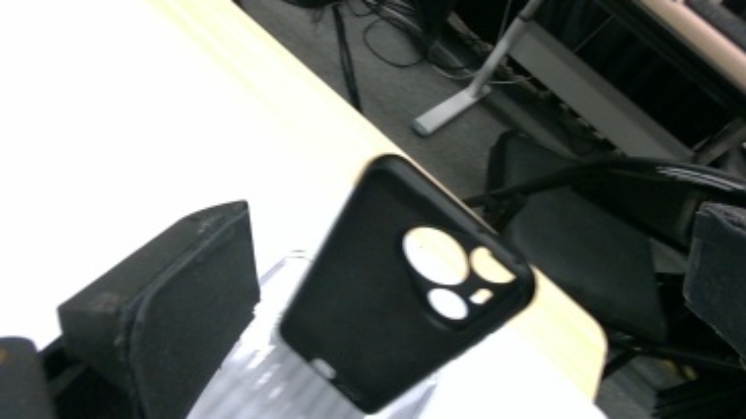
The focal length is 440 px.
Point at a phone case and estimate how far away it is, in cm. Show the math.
Pixel: (381, 320)
Endpoints: (329, 234), (460, 350)
Size in pixels = sqrt((460 - 329)**2 + (350 - 234)**2) = 175 px
Real size ~ 7.5 cm
Depth = focal length * real size / size in pixels = 440 * 7.5 / 175 = 18.9 cm
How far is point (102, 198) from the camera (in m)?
0.270
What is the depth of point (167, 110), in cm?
33.0
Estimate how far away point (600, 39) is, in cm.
166.1
